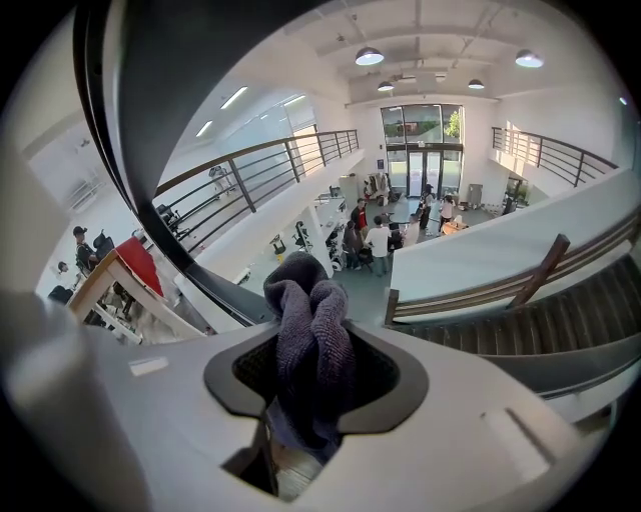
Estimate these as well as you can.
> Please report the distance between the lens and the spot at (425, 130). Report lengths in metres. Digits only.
4.29
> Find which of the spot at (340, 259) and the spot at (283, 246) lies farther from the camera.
spot at (283, 246)
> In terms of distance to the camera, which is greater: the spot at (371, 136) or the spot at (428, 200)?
spot at (371, 136)
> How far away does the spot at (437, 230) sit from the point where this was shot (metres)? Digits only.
4.36
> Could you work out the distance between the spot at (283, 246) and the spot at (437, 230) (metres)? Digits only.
5.91
